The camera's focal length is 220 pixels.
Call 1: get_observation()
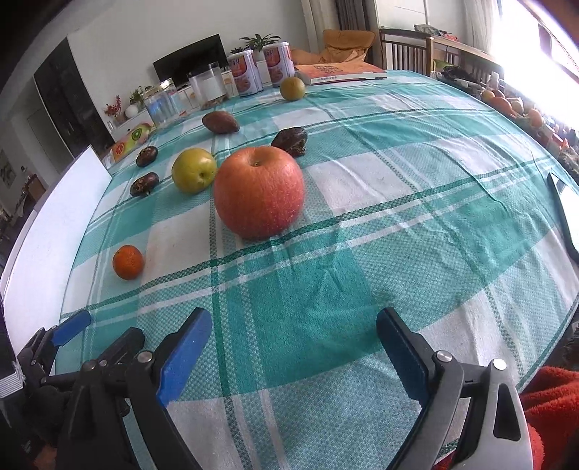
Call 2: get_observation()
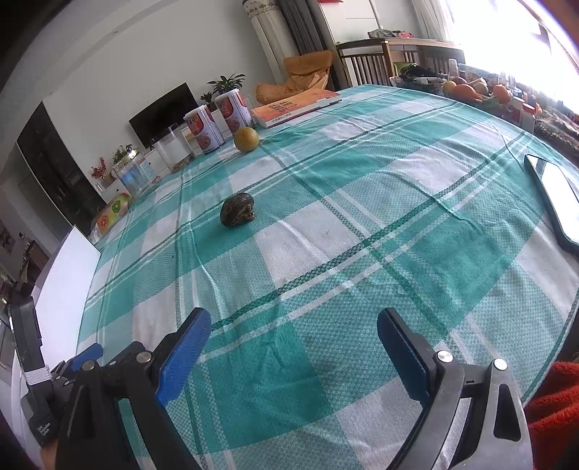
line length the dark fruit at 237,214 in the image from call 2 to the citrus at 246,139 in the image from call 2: 219 mm
